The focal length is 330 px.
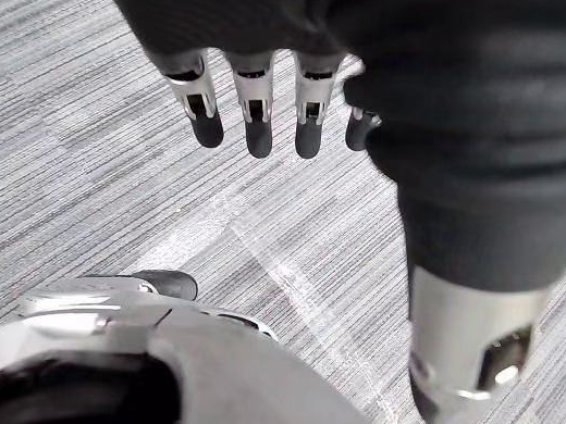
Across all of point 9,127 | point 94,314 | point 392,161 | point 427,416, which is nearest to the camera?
point 392,161

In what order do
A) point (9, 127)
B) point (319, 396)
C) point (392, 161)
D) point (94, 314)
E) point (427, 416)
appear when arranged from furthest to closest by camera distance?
point (9, 127)
point (94, 314)
point (319, 396)
point (427, 416)
point (392, 161)

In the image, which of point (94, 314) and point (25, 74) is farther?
point (25, 74)

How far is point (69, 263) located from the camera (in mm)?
523

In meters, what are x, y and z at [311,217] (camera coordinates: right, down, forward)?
(0.056, 0.012, 0.631)

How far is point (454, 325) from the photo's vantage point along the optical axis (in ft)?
0.219

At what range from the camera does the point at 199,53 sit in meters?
0.119

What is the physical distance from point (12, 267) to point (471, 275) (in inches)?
24.81

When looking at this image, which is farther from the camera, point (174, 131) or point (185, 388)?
point (174, 131)

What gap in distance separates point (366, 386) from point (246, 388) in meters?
0.567

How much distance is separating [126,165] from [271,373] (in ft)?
1.723

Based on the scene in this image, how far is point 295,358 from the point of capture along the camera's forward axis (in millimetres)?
144

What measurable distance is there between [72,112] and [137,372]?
0.536m

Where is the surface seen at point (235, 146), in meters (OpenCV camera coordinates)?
(-0.085, -0.119, 0.607)

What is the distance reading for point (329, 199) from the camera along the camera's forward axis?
64.6 centimetres

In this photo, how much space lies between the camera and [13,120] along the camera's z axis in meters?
0.532

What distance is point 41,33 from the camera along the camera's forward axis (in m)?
0.554

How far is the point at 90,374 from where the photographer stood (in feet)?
0.521

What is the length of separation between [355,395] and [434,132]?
2.114ft

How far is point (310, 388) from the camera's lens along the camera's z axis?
4.91 inches

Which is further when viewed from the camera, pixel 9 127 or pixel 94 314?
pixel 9 127

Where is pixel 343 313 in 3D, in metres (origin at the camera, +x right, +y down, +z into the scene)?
(0.116, 0.196, 0.618)

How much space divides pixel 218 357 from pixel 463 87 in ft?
0.434
